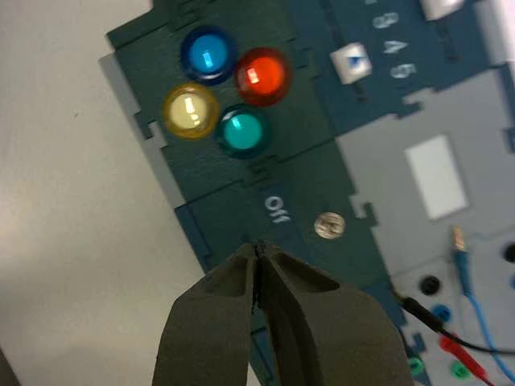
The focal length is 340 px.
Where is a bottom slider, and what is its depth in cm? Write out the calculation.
Location: (350, 63)
Opposite edges: (344, 46), (359, 79)
Span in the image = √((359 − 344)² + (79 − 46)²) = 36 px
Real span ≈ 1.9 cm
Depth = focal length × real span / span in the image = 340 × 1.9 / 36 = 17.9 cm
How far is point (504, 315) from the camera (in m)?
0.23
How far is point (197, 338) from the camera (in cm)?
7.1
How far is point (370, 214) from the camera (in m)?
0.21
